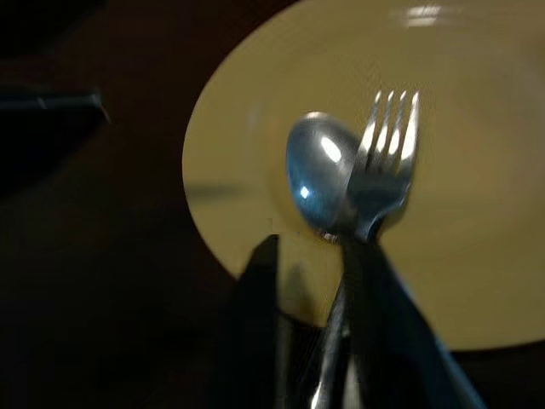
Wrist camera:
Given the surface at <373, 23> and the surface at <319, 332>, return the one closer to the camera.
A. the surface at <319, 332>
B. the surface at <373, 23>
A
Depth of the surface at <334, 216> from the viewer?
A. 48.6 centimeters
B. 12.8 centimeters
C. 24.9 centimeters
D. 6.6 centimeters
B
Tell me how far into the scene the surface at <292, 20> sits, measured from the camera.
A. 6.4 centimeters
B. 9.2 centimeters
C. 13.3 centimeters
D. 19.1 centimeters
D
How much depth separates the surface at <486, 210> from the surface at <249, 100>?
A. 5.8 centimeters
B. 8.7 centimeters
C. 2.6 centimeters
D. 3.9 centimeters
A
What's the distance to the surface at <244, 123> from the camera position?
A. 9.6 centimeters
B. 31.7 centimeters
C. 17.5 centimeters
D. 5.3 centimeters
C
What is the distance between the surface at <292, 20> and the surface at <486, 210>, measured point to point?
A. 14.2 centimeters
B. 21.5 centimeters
A
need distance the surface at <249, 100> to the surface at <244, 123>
1.5 centimeters
